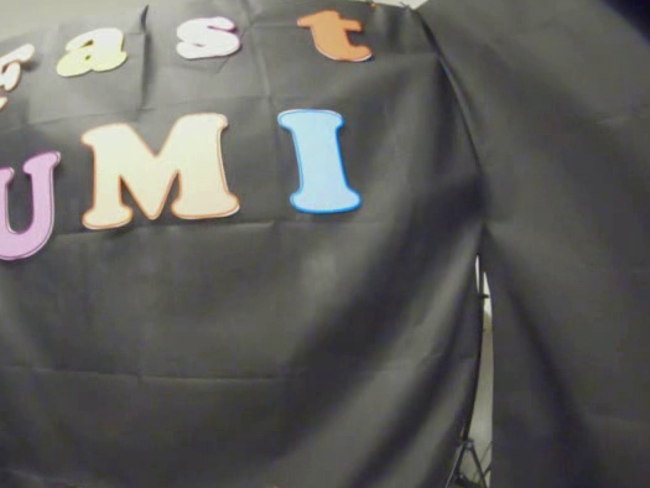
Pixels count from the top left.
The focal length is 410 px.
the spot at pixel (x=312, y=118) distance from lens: 88.8 centimetres
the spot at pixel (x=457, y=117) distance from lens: 92.8 centimetres
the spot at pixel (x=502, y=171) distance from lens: 85.2 centimetres
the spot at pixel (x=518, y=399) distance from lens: 78.3 centimetres
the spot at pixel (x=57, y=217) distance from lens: 79.4 centimetres
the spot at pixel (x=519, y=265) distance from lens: 81.1 centimetres
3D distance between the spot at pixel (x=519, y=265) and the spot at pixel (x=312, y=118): 56.3 centimetres
